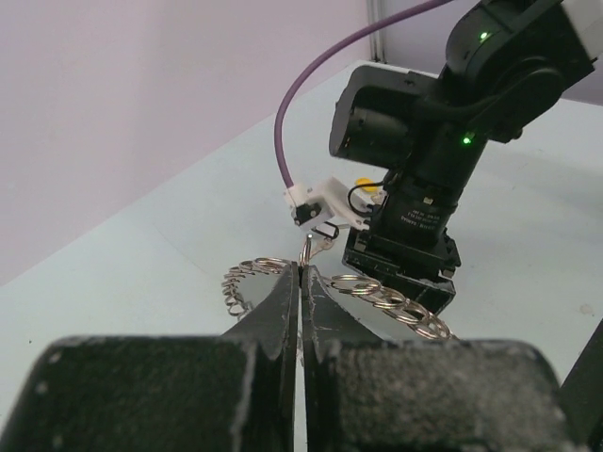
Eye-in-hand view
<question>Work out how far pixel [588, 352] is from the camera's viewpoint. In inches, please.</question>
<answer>The camera is 14.6 inches from pixel [588, 352].</answer>
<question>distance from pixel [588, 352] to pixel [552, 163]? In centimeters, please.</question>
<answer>31.3 centimeters or so.</answer>
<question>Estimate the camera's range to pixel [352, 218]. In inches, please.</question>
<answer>About 13.2 inches from the camera.</answer>
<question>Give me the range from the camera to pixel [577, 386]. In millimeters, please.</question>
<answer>354 millimeters from the camera.</answer>
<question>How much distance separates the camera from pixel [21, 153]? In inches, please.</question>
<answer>Close to 21.4 inches.</answer>
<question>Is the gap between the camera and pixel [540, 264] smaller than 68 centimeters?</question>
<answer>Yes.</answer>
